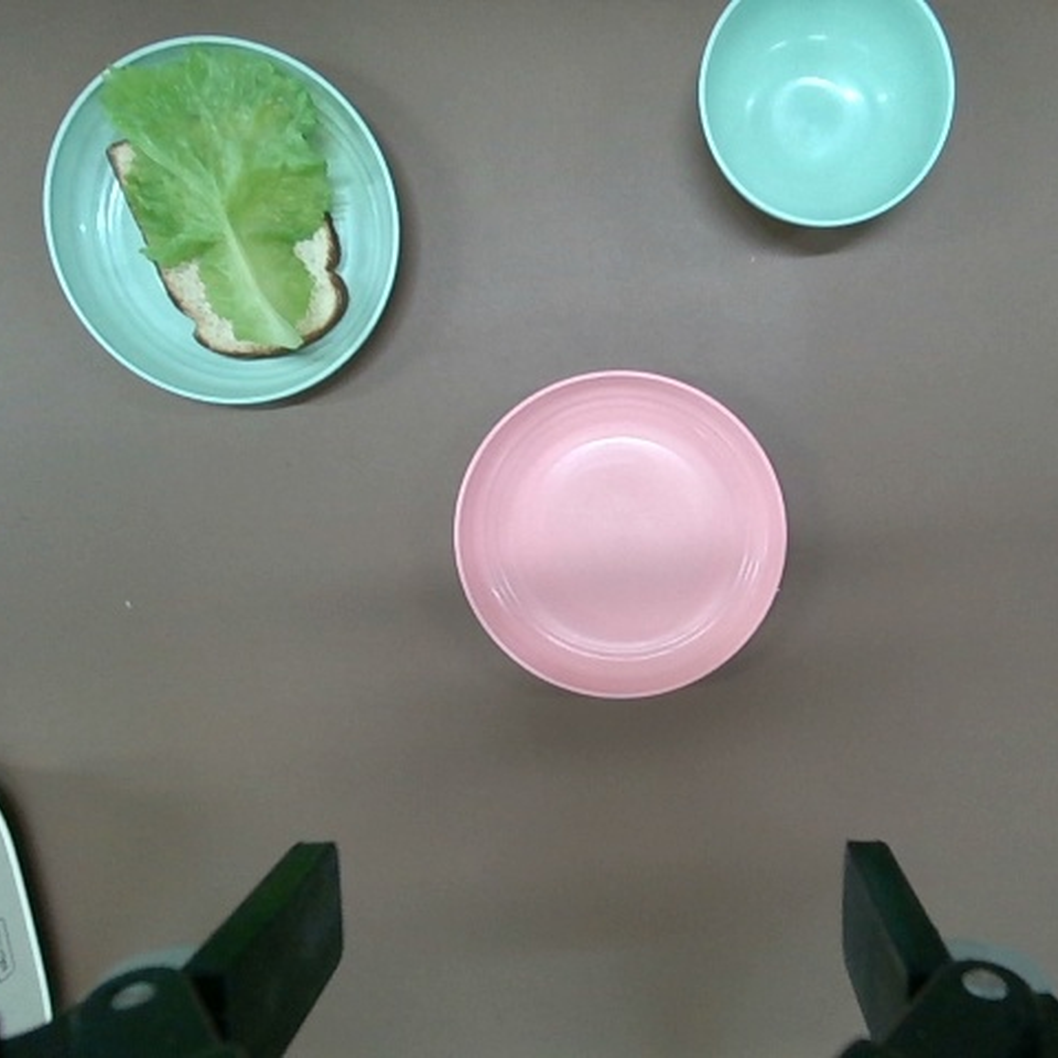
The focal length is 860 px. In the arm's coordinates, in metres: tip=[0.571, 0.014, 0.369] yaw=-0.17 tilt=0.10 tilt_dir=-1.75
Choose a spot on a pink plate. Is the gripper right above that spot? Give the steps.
Pink plate: at (620, 512)
Spot straight below the gripper: (632, 528)
Offset right in the picture ≈ -0.008 m
Offset up in the picture ≈ 0.010 m
Picture right, in the arm's axes = (cos(yaw), sin(yaw)) = (cos(-0.17), sin(-0.17)) = (0.986, -0.169)
Picture up, in the arm's axes = (-sin(yaw), cos(yaw)) = (0.169, 0.986)
Move = offset right × picture right + offset up × picture up = -0.008 × (0.986, -0.169) + 0.010 × (0.169, 0.986) = (-0.006, 0.011) m
Goal = tip + move = (0.571, 0.014) + (-0.006, 0.011) = (0.565, 0.025) m
Distance to move = √((-0.006)² + 0.011²) = 0.013 m
Lined up (within 0.02 m)? 0.013 < 0.02, so yes
